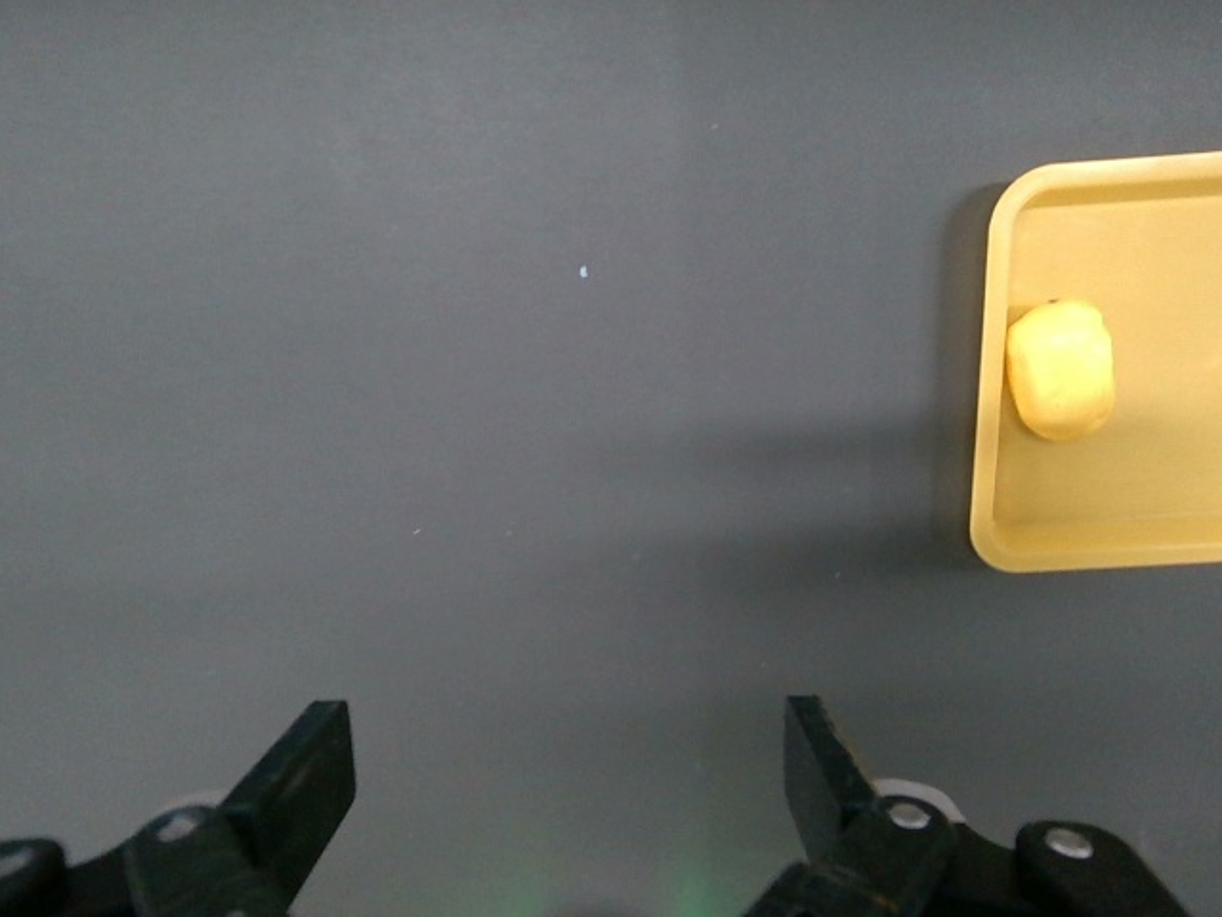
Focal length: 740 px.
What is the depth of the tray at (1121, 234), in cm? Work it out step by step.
Actual size ≈ 26.5 cm
Opposite edges: (1095, 161), (1095, 566)
Size in the image = 566 - 161 = 405 px
Distance = focal length * actual size / size in the image = 740 * 26.5 / 405 = 48.4 cm
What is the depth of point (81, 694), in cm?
58.5
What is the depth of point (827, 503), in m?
0.53
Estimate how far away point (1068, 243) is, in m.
0.47
